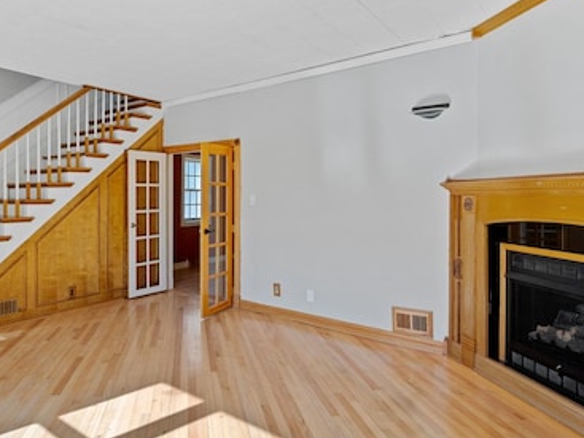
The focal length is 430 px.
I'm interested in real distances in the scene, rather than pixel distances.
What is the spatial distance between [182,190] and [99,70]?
3.67m

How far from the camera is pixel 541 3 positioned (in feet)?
9.15

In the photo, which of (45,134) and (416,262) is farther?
(45,134)

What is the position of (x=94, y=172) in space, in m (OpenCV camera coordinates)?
(-2.21, -0.51, 4.52)

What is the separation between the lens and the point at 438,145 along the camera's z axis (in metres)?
3.55

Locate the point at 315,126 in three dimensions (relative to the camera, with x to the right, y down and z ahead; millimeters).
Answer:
(197, -875, 4098)

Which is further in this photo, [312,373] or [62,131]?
[62,131]

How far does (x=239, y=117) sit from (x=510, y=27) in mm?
2531

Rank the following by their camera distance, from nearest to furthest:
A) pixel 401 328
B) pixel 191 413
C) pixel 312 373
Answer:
1. pixel 191 413
2. pixel 312 373
3. pixel 401 328

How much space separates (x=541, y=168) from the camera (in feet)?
9.37

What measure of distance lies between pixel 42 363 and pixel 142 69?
8.62ft

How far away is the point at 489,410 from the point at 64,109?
476 cm

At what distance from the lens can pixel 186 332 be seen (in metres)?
3.89

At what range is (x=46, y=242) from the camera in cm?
415

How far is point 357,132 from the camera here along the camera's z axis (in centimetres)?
388

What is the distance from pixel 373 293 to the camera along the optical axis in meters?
3.89

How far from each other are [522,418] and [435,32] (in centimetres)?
257

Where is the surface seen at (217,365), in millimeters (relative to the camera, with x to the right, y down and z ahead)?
(-568, 1066, 3186)

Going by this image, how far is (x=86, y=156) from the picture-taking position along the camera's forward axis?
4481mm

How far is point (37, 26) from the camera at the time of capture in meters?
2.71

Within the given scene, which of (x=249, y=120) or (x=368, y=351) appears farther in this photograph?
(x=249, y=120)

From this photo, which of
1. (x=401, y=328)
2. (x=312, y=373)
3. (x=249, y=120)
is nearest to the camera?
(x=312, y=373)

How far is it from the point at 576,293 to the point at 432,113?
1.58 metres
